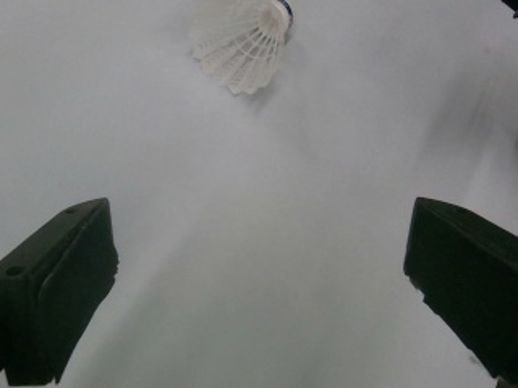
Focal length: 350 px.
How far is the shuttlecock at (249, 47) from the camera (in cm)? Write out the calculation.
Actual size ~ 6.6 cm
Edge pixels: (193, 47), (284, 47)
Size in the image = 284 - 193 = 91 px
Depth = focal length * actual size / size in the image = 350 * 6.6 / 91 = 25.4 cm
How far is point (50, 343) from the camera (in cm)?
6.7
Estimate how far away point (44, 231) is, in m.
0.077
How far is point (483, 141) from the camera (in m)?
0.282
